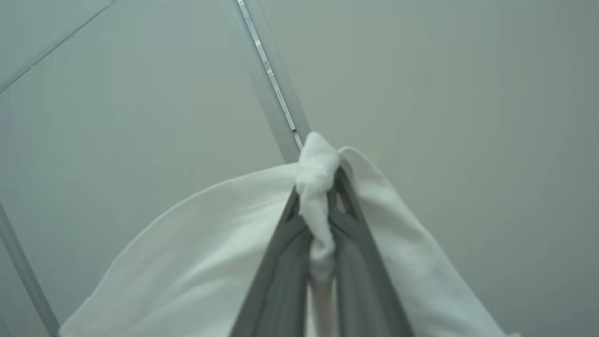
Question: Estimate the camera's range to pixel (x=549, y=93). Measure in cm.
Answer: ~41.3 centimeters.

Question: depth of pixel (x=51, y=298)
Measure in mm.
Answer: ~733 millimeters.

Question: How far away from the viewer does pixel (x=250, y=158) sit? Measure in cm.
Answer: ~53.8 centimeters.

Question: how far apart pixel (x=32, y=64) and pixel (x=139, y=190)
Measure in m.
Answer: ~0.359 meters.

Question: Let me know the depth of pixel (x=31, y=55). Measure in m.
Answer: ~0.630 meters.

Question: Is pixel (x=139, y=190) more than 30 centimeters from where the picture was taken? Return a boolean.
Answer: True

